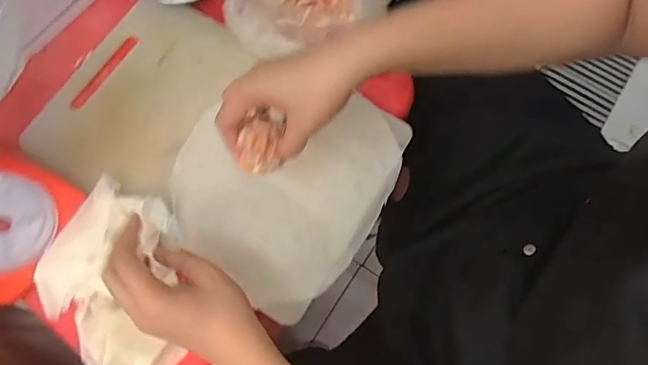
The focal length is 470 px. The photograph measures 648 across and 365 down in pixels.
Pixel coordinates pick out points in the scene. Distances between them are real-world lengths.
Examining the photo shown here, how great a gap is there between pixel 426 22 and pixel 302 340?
2.639 feet

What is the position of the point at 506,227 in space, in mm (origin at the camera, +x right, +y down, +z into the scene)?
(176, 43, 450)

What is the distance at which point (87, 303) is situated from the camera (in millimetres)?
475

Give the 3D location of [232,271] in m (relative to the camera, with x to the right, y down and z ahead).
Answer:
(-0.099, 0.096, 0.505)

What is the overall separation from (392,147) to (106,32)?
1.272 ft

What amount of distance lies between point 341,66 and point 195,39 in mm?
298

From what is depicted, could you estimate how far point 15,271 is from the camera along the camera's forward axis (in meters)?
0.489

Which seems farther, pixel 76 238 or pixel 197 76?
pixel 197 76

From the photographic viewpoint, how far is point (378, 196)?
20.41 inches

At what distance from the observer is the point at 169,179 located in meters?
0.541

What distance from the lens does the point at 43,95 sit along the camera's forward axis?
0.576 metres

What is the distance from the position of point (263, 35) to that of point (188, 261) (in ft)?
0.848

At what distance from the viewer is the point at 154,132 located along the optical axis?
0.571 meters

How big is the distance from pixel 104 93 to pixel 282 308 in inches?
13.37

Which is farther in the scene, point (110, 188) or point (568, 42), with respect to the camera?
point (110, 188)

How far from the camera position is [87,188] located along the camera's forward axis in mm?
545

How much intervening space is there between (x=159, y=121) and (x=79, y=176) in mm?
111

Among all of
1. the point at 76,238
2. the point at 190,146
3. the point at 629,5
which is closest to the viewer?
the point at 629,5

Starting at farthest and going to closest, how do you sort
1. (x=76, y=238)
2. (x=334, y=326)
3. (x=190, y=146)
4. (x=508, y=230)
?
(x=334, y=326), (x=190, y=146), (x=76, y=238), (x=508, y=230)

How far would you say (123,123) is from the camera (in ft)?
1.860

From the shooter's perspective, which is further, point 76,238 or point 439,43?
point 76,238

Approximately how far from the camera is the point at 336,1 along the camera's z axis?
552 mm

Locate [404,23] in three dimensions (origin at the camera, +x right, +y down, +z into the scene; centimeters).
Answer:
(6.2, -12.2, 35.9)
